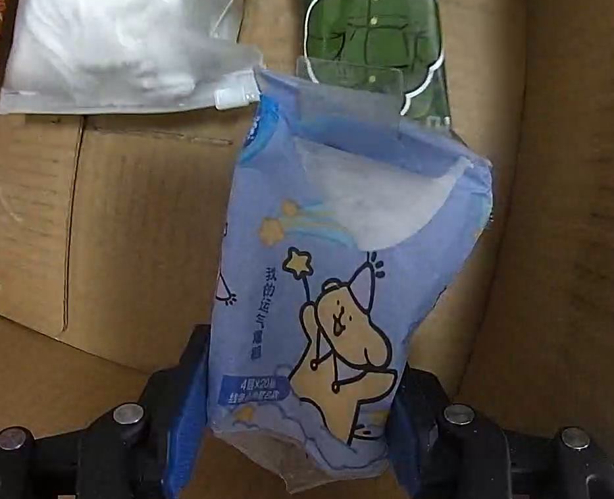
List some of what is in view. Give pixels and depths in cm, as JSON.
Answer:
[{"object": "light blue tissue pack", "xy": [341, 272], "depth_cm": 8.1}, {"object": "green packet", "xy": [374, 2], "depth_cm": 11.4}, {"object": "box", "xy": [610, 179], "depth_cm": 9.5}]

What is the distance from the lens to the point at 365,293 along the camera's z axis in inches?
3.18

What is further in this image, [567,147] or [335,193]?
[567,147]

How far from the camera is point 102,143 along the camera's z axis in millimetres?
180

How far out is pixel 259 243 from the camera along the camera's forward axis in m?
0.085

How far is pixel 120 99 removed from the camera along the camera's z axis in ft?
0.461

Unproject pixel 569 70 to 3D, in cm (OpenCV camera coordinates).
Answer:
(9.8, -6.4, 11.5)

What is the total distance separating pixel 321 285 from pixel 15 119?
21.6 centimetres

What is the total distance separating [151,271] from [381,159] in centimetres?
14.3

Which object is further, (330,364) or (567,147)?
(567,147)

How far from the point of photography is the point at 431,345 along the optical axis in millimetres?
177

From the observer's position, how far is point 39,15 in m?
0.112

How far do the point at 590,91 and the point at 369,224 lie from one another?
9.9 centimetres

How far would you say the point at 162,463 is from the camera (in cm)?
6.4

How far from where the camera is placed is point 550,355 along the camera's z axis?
0.374 ft

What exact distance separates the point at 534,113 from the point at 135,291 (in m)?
0.202

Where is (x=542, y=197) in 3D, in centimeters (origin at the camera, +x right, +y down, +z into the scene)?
(9.0, -1.9, 13.5)
